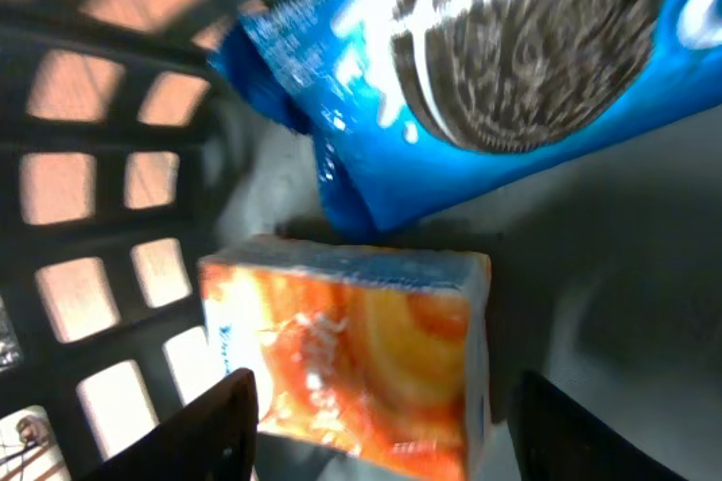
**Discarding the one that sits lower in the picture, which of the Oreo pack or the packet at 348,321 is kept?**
the Oreo pack

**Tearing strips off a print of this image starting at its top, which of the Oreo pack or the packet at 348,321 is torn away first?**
the Oreo pack

